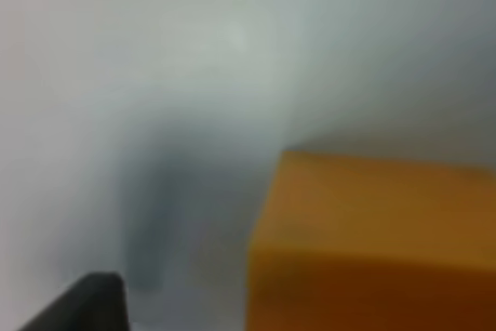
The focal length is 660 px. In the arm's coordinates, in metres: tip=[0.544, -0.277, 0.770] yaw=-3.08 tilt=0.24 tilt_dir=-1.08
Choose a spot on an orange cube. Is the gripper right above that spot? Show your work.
Orange cube: at (398, 263)
Where the gripper would land: (317, 296)
Error right in the picture ≈ 0.012 m
Error up in the picture ≈ 0.017 m
Picture right, in the arm's axes = (cos(yaw), sin(yaw)) = (cos(-3.08), sin(-3.08)) = (-0.998, -0.062)
Picture up, in the arm's axes = (-sin(yaw), cos(yaw)) = (0.062, -0.998)
Move = error right * picture right + error up * picture up = 0.012 * (-0.998, -0.062) + 0.017 * (0.062, -0.998) = (-0.011, -0.018) m
New position = tip + move = (0.544, -0.277) + (-0.011, -0.018) = (0.533, -0.295) m
Length of the move = sqrt((-0.011)^2 + (-0.018)^2) = 0.021 m
Lined up (within 0.02 m)? 0.021 >= 0.02, so no
